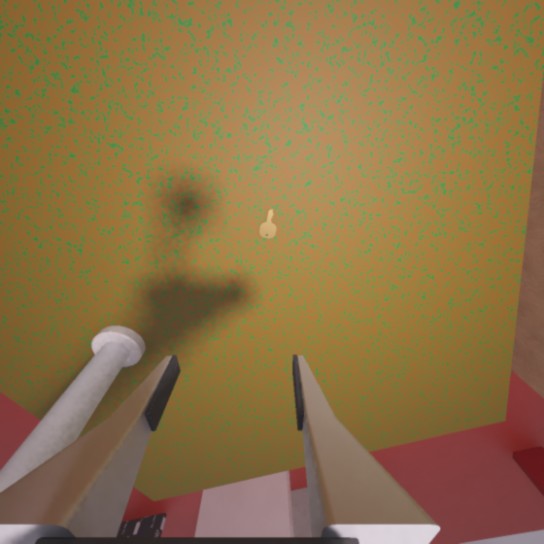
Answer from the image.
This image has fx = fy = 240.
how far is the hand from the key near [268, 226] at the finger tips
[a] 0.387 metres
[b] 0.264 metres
[b] 0.264 metres
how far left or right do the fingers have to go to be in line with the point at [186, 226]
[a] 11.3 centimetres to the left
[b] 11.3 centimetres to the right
[a] 11.3 centimetres to the left
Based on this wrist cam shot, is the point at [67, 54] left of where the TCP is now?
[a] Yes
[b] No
[a] Yes
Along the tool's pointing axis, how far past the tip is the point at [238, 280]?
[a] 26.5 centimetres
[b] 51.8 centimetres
[a] 26.5 centimetres
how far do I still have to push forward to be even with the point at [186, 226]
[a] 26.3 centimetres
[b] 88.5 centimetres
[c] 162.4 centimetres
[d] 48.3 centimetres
[a] 26.3 centimetres
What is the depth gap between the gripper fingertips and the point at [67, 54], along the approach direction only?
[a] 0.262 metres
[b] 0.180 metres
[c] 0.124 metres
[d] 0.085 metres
[a] 0.262 metres
